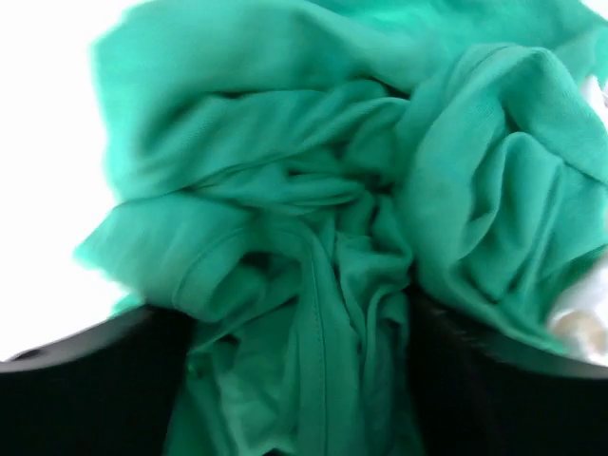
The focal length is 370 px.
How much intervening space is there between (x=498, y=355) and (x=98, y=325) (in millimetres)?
94

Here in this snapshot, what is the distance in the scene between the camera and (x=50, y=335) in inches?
6.44

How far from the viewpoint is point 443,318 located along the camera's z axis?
10.0cm

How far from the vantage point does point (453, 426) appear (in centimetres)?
9.1

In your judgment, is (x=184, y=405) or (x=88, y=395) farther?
(x=184, y=405)

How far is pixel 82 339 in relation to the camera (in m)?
0.085

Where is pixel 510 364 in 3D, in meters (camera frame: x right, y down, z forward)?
(0.039, 0.025, 0.069)

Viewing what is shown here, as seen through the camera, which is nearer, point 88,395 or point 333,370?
point 88,395

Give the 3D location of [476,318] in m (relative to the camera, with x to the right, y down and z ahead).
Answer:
(0.046, 0.023, 0.098)

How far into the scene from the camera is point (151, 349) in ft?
0.327

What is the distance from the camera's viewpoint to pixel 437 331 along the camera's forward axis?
0.100m

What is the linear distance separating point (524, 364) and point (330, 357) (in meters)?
0.045

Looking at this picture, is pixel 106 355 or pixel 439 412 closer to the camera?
pixel 106 355

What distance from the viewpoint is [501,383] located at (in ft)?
0.230

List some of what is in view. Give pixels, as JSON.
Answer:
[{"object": "green cloth", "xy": [313, 191]}]

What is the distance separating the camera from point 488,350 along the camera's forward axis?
0.079m

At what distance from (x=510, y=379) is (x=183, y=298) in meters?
0.077
